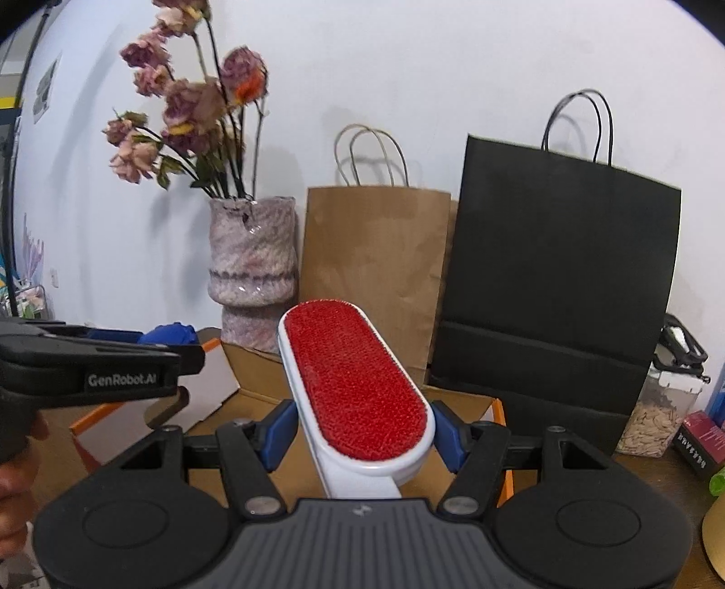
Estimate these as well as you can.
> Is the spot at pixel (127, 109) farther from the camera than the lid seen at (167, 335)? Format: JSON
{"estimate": true}
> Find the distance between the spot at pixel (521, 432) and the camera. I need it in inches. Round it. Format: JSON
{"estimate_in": 14}
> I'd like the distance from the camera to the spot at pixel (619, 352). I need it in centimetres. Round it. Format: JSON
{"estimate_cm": 28}
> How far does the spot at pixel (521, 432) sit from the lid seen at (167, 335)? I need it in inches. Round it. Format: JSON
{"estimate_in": 14}
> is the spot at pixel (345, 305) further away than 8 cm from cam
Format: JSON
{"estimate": true}
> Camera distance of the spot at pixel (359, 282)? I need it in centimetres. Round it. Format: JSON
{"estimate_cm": 42}
